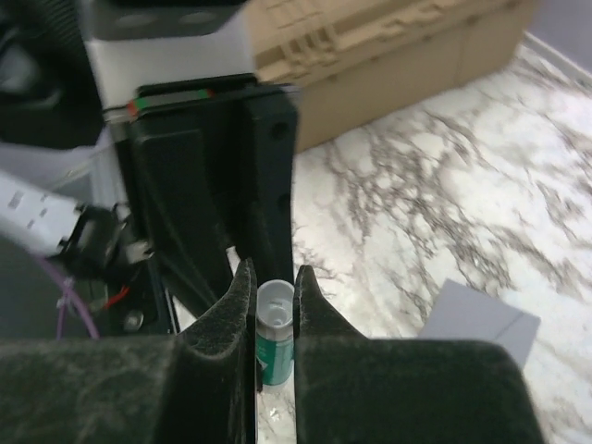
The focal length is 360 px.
Query: How far away does the surface at (168, 75) sit from the point where this was shot, in cm?
Result: 13.6
Query: How far is the surface at (385, 79) from me, looking through this camera, in cm?
Result: 52.4
Query: What's the camera's distance to the surface at (265, 225), in cm?
Result: 15.9
